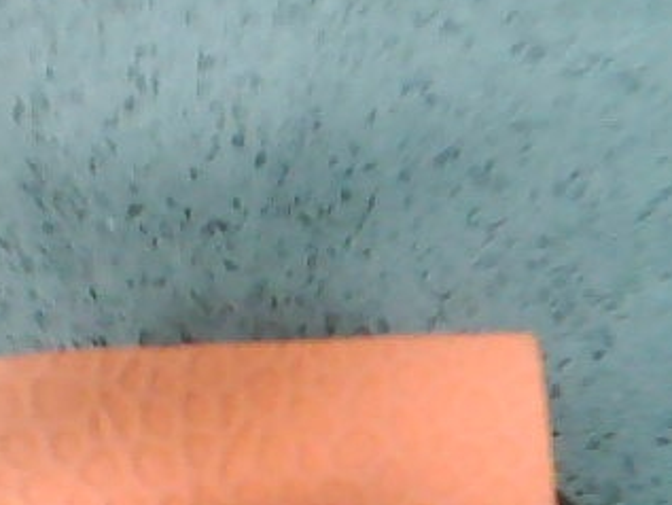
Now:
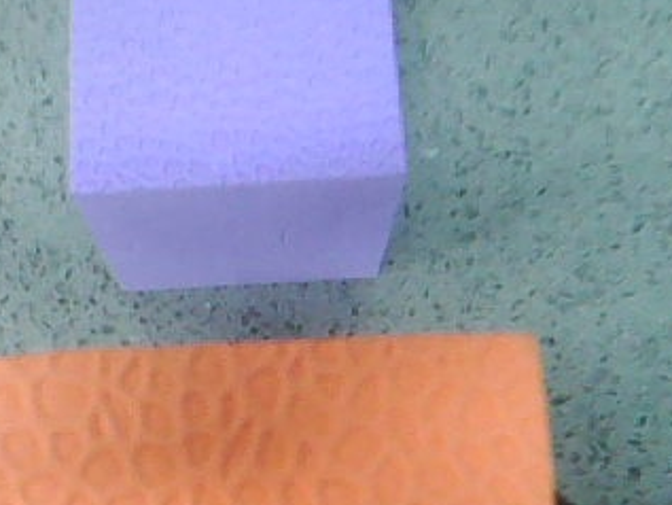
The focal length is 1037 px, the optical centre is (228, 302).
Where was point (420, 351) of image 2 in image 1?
moved
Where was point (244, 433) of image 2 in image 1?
moved
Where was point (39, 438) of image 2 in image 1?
moved
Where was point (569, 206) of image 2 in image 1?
out of view
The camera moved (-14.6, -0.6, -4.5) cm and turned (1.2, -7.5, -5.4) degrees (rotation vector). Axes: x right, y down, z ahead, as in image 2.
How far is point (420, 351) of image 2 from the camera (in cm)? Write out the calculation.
In image 1: it moved, so can't triangulate
Estimated depth ≈ 9.9 cm
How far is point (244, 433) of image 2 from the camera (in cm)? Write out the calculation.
In image 1: it moved, so can't triangulate
Estimated depth ≈ 9.7 cm
